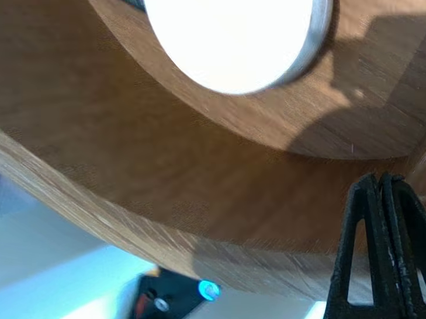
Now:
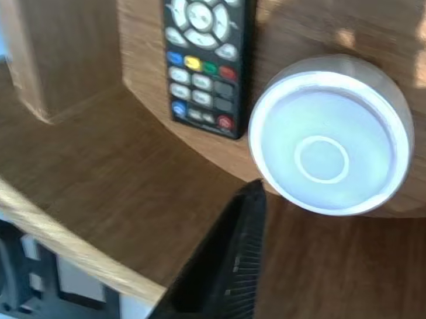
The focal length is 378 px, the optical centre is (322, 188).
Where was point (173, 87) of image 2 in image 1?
out of view
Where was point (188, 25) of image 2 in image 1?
out of view
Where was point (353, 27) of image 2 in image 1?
out of view
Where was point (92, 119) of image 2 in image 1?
out of view
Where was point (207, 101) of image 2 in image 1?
out of view
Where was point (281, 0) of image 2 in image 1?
out of view
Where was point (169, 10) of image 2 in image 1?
out of view
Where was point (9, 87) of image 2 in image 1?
out of view
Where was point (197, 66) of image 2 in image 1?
out of view
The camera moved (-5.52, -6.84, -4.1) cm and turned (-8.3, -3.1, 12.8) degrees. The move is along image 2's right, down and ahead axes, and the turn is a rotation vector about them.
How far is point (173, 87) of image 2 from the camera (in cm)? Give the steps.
Same point in image 1: out of view, so can't triangulate
Depth ≈ 23.4 cm
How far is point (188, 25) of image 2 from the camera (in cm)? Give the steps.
Same point in image 1: out of view, so can't triangulate
Depth ≈ 21.2 cm
